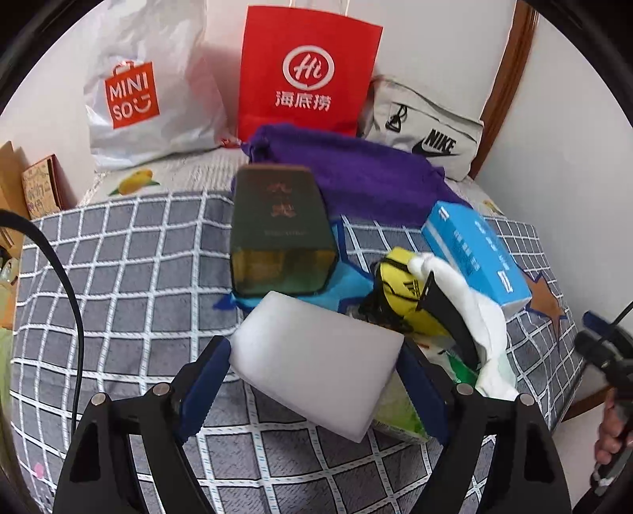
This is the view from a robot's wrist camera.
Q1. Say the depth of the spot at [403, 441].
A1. 14.7cm

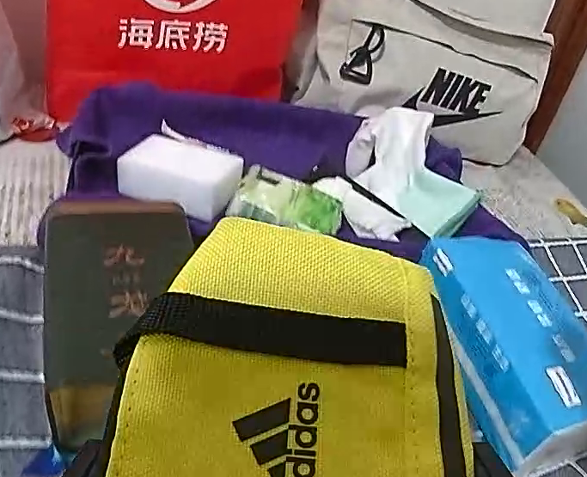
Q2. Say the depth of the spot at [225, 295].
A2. 11.5cm

